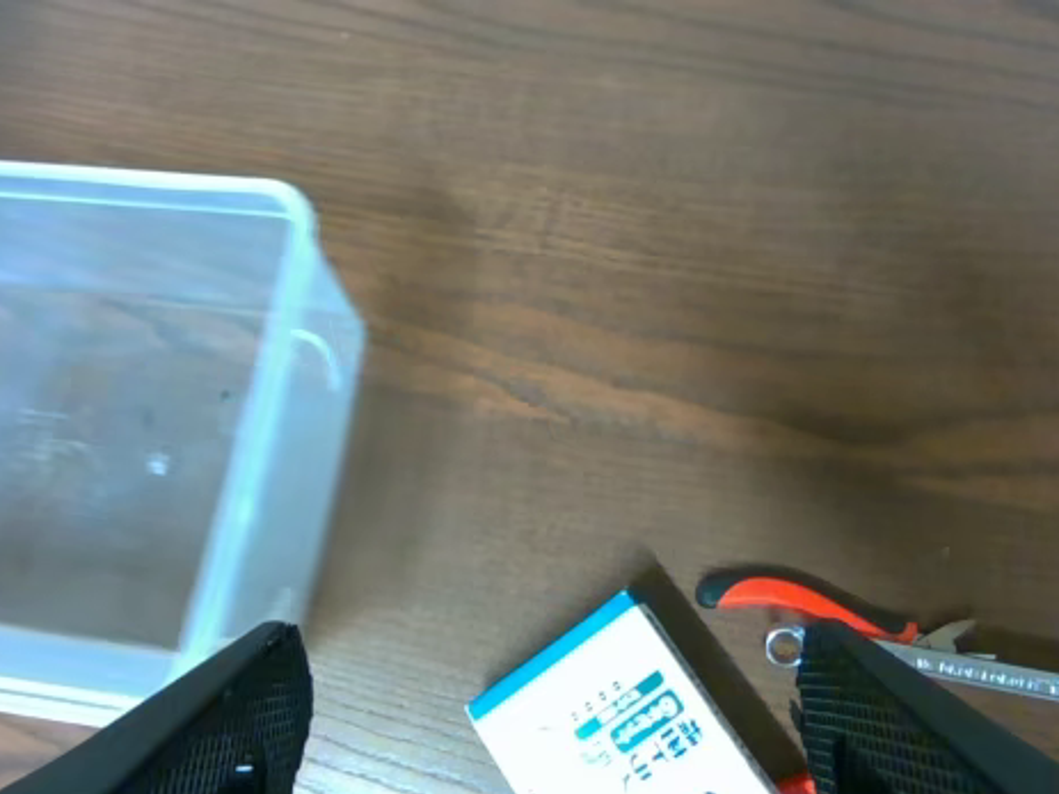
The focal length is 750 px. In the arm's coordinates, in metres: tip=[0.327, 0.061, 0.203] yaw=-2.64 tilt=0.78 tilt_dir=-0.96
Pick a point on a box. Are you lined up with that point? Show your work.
Box: pixel (609, 740)
Spot straight below the gripper: (596, 678)
Error right in the image ~ 0.005 m
Error up in the image ~ -0.021 m
Image right, in the arm's axes = (cos(yaw), sin(yaw)) = (cos(-2.64), sin(-2.64)) = (-0.877, -0.481)
Image up, in the arm's axes = (-sin(yaw), cos(yaw)) = (0.481, -0.877)
Move = error right * image right + error up * image up = 0.005 * (-0.877, -0.481) + (-0.021) * (0.481, -0.877) = (-0.014, 0.016) m
Goal = tip + move = (0.327, 0.061) + (-0.014, 0.016) = (0.313, 0.077) m
Distance to move = sqrt((-0.014)**2 + 0.016**2) = 0.021 m
Lined up (within 0.02 m)? 0.021 >= 0.02, so no
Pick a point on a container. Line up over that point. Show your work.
Container: pixel (92, 330)
Spot straight below the gripper: (596, 678)
Error right in the image ~ -0.247 m
Error up in the image ~ 0.159 m
Image right, in the arm's axes = (cos(yaw), sin(yaw)) = (cos(-2.64), sin(-2.64)) = (-0.877, -0.481)
Image up, in the arm's axes = (-sin(yaw), cos(yaw)) = (0.481, -0.877)
Move = error right * image right + error up * image up = -0.247 * (-0.877, -0.481) + 0.159 * (0.481, -0.877) = (0.293, -0.021) m
Goal = tip + move = (0.327, 0.061) + (0.293, -0.021) = (0.620, 0.040) m
Distance to move = sqrt(0.293**2 + (-0.021)**2) = 0.294 m
Lined up before moving (within 0.02 m)? 0.294 >= 0.02, so no
